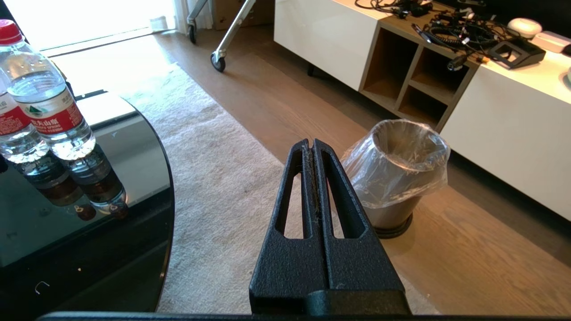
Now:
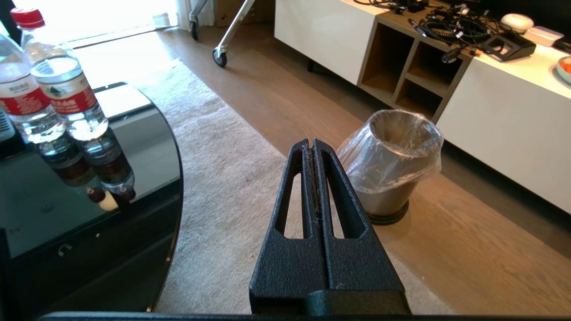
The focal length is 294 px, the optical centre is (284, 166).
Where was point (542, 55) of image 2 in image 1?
[552, 63]
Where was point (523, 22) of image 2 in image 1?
[531, 28]
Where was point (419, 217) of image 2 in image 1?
[423, 229]
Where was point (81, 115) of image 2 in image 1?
[64, 134]
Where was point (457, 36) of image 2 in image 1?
[463, 43]
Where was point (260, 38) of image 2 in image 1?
[259, 41]
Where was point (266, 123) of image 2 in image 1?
[265, 130]
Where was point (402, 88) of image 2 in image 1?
[405, 94]
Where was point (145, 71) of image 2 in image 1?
[141, 76]
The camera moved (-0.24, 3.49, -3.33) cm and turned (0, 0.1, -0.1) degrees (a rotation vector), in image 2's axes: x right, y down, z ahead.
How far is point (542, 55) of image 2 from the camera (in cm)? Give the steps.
Match in image 1: (552, 63)
Lens distortion: small
With the camera's turn undone = (552, 63) rotated by (0, -0.1, 0.1) degrees = (551, 64)
Parallax in x = 551 − 542 = 9 px, too small to triangulate
Depth ≈ 89.8 cm
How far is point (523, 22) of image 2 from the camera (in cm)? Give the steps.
Match in image 1: (531, 28)
Lens distortion: small
With the camera's turn undone = (531, 28) rotated by (0, -0.1, 0.1) degrees = (530, 29)
Parallax in x = 530 − 523 = 7 px, too small to triangulate
Depth ≈ 99.7 cm
